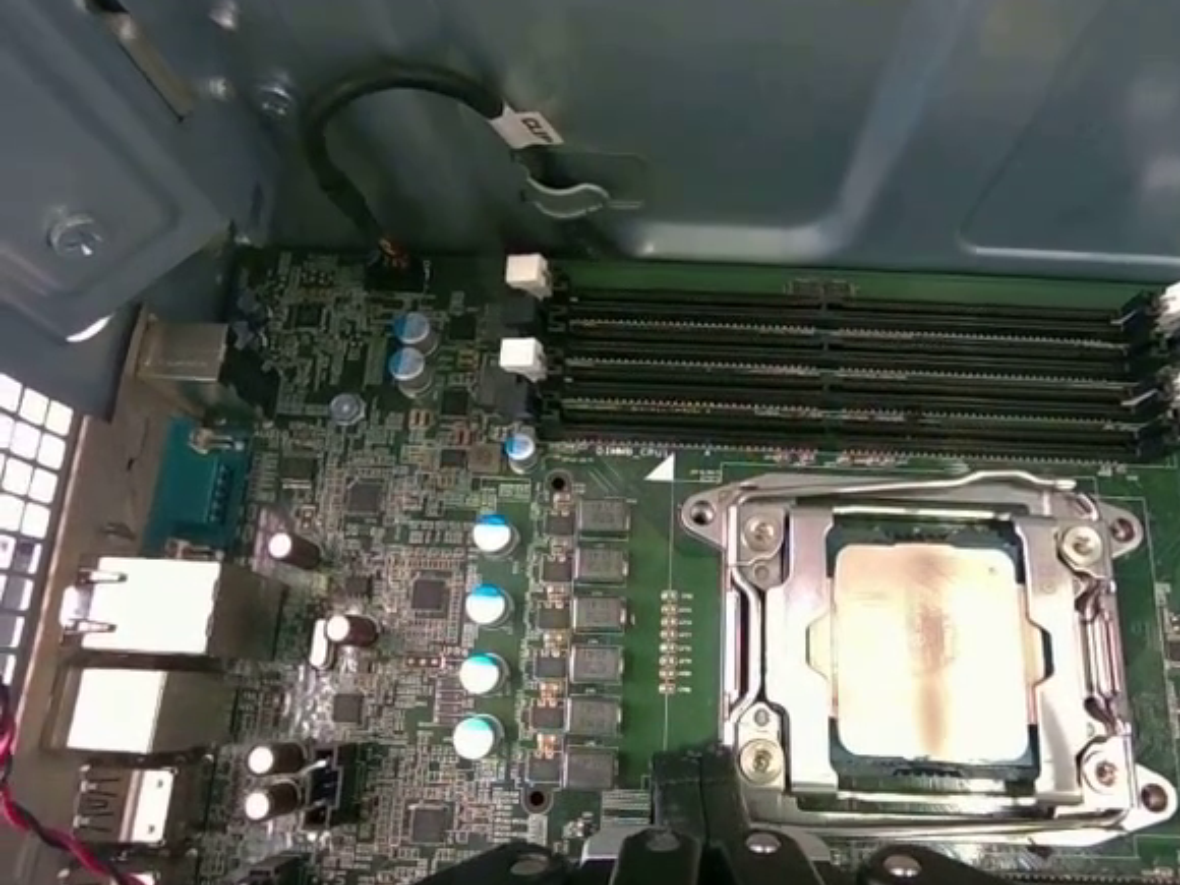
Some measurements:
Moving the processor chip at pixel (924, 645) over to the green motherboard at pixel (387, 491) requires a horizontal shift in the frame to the left.
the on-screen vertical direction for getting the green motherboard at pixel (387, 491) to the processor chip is down
